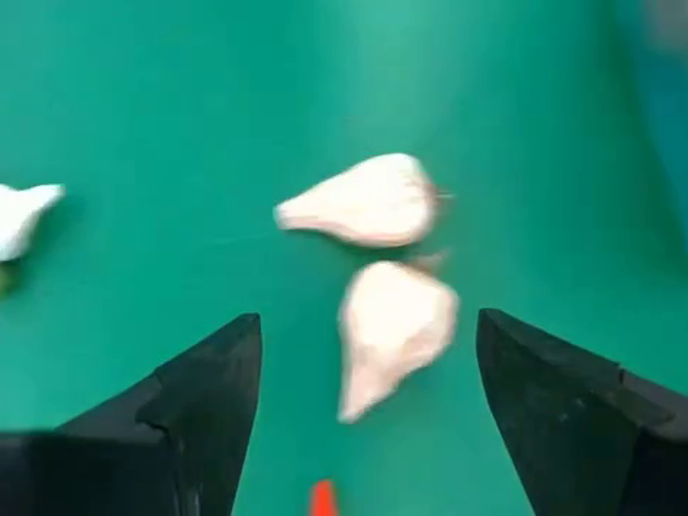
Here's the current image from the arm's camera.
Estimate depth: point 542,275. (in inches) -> 8.9 inches
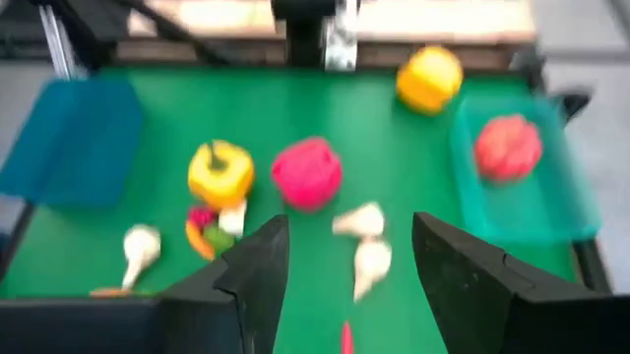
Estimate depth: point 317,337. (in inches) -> 14.8 inches
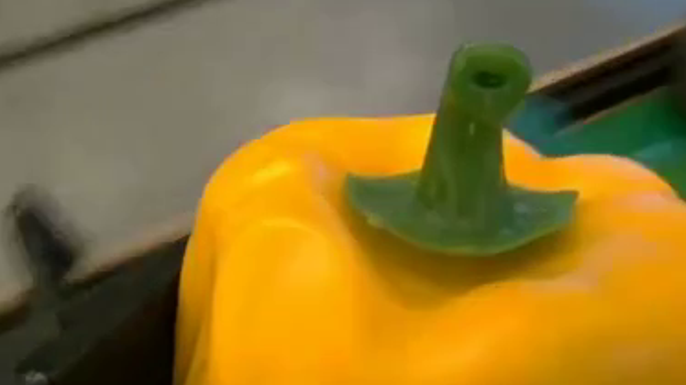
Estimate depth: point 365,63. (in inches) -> 57.4 inches
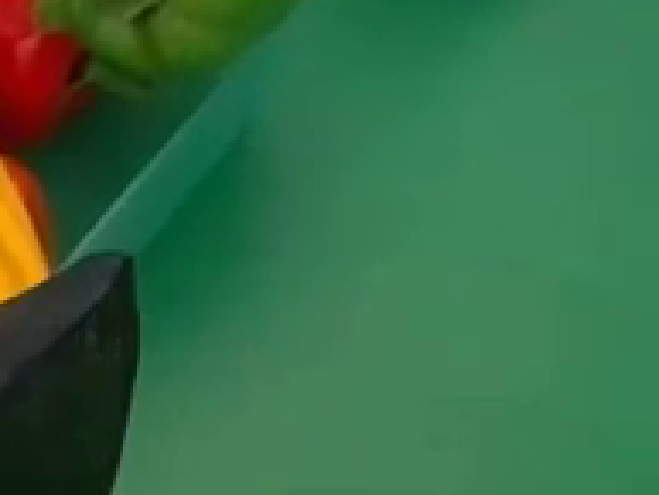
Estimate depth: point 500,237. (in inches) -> 13.6 inches
